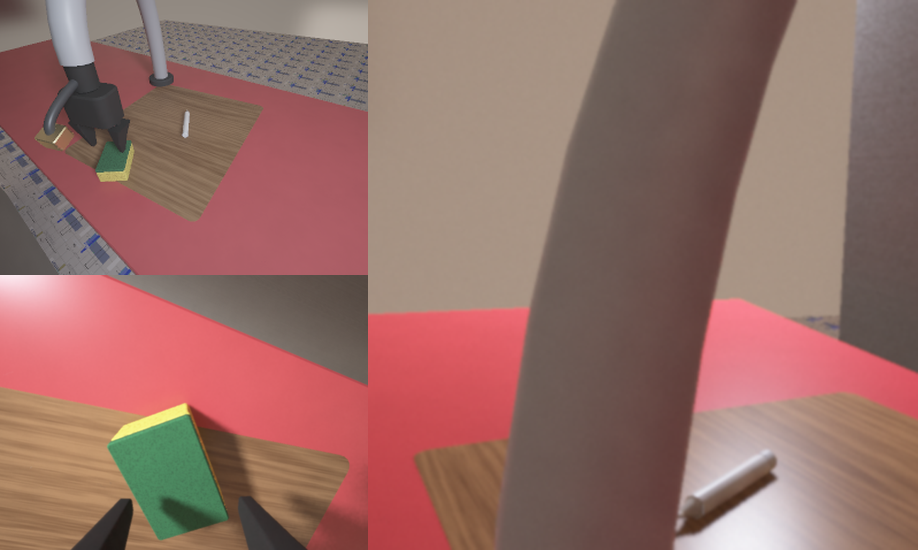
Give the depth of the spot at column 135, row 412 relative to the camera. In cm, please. 14.2 cm from the camera.
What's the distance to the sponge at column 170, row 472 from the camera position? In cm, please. Roughly 11.8 cm from the viewpoint.
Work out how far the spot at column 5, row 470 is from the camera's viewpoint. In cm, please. Around 15.5 cm.
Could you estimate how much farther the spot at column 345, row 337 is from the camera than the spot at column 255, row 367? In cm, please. The spot at column 345, row 337 is 38.5 cm farther back.
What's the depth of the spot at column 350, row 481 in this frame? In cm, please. The spot at column 350, row 481 sits about 16.5 cm away.
